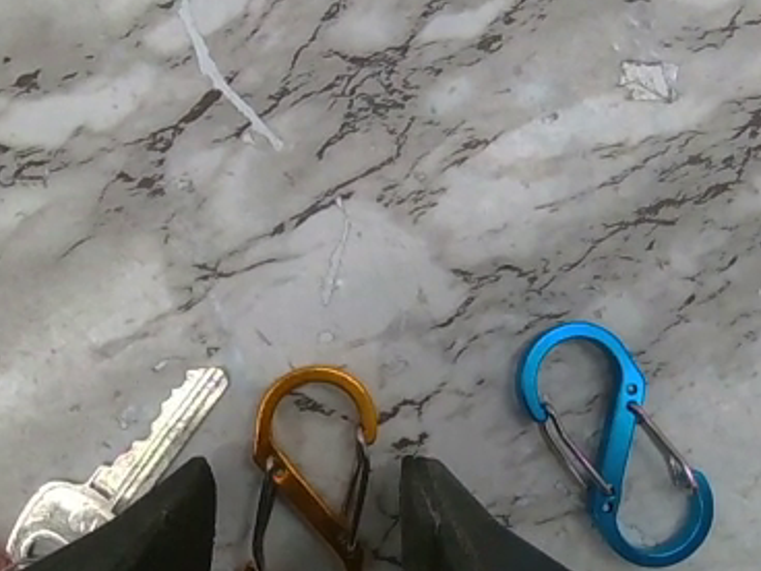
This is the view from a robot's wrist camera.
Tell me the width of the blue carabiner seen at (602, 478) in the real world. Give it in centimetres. 2
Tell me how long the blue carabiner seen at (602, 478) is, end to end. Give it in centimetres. 5
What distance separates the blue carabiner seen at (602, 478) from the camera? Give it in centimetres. 15
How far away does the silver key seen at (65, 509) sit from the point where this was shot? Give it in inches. 6
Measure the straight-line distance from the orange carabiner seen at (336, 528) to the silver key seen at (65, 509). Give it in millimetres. 51
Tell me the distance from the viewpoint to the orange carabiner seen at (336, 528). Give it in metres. 0.15
